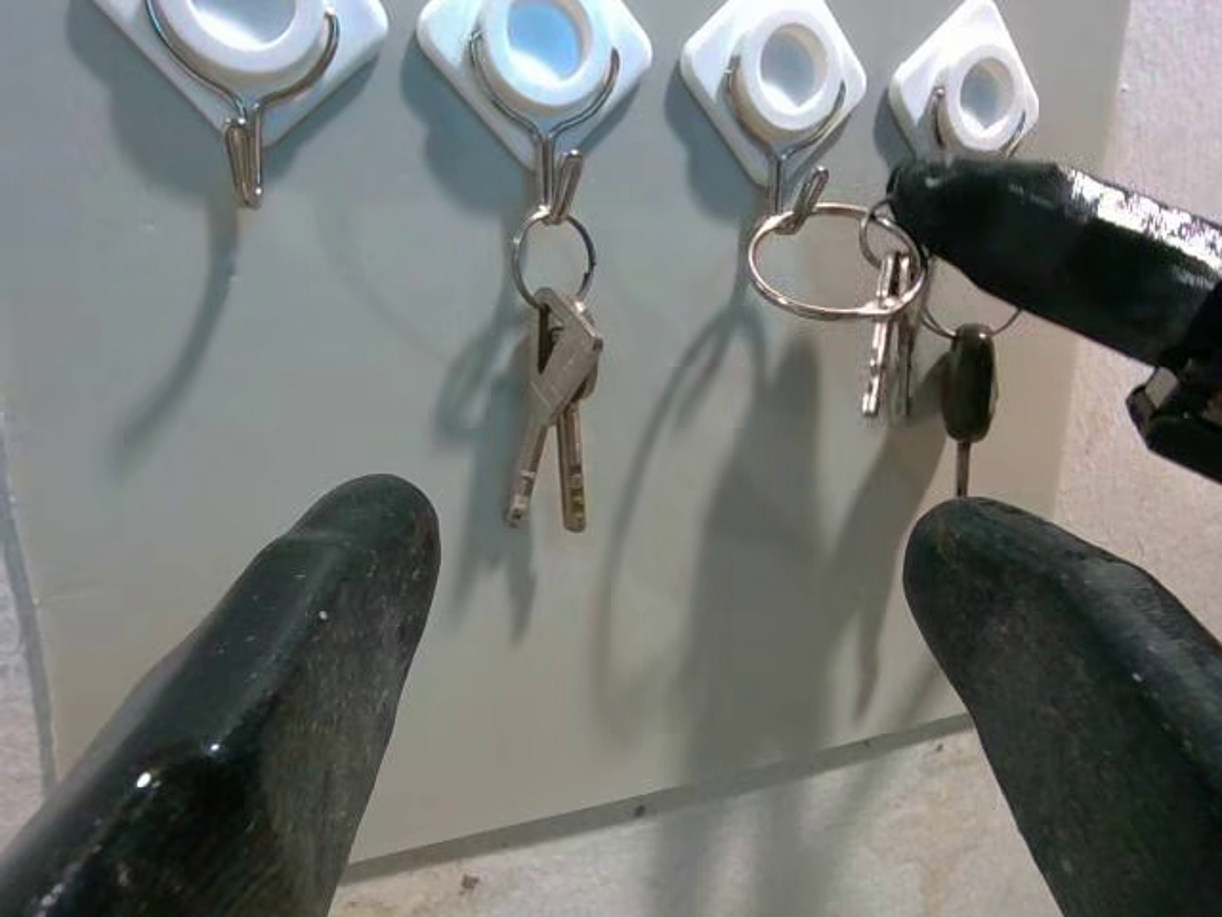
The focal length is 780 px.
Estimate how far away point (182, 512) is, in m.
0.159
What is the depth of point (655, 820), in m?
0.228
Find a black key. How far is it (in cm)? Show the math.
Pixel: (970, 390)
Edge pixels: (942, 410), (993, 410)
Size in pixels = 993 − 942 = 51 px
Physical size ≈ 1.3 cm
Distance from the camera = focal length × physical size ÷ size in pixels = 780 × 1.3 ÷ 51 = 19.9 cm
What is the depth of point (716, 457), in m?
0.206
